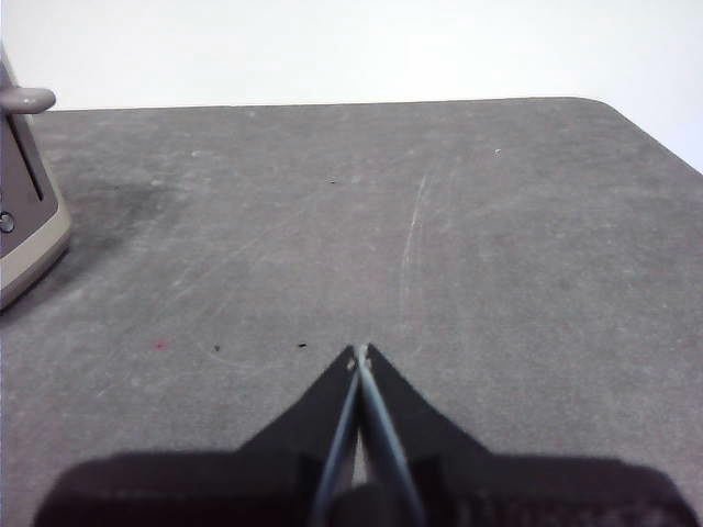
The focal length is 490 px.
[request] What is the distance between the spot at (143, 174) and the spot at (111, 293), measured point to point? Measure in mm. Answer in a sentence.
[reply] The Euclidean distance from the spot at (143, 174) to the spot at (111, 293) measures 226 mm.
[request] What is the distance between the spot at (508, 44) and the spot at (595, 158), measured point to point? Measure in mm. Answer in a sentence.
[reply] The Euclidean distance from the spot at (508, 44) to the spot at (595, 158) measures 246 mm.
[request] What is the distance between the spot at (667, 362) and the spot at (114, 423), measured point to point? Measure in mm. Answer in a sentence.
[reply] The Euclidean distance from the spot at (667, 362) to the spot at (114, 423) measures 306 mm.
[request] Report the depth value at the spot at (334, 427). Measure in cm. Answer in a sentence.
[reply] The estimated depth of the spot at (334, 427) from the camera is 8.6 cm.
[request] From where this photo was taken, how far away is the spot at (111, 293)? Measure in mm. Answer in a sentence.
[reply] The distance between the lens and the spot at (111, 293) is 358 mm.
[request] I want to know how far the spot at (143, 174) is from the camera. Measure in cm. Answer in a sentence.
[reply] The estimated depth of the spot at (143, 174) from the camera is 54.1 cm.
